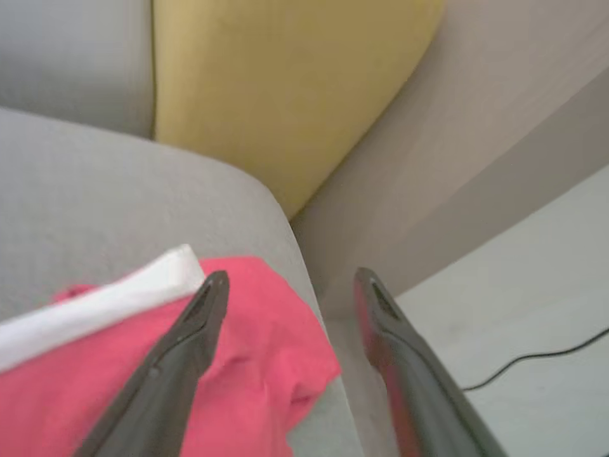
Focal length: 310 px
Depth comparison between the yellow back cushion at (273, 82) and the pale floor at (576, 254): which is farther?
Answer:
In this photo, of the yellow back cushion at (273, 82) and the pale floor at (576, 254), the more distant one is the pale floor.
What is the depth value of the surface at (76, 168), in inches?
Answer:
From the viewpoint of this photo, the surface at (76, 168) is 10.7 inches away.
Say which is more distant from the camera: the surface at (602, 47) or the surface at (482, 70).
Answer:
Between the surface at (602, 47) and the surface at (482, 70), the object deeper in the scene is the surface at (482, 70).
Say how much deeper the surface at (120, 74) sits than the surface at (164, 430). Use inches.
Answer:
The distance from the camera to the surface at (120, 74) minus the distance to the surface at (164, 430) comes out to 15.7 inches.
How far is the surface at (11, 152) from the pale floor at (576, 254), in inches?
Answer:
The estimated distance from the pale floor at (576, 254) to the surface at (11, 152) is 28.6 inches.
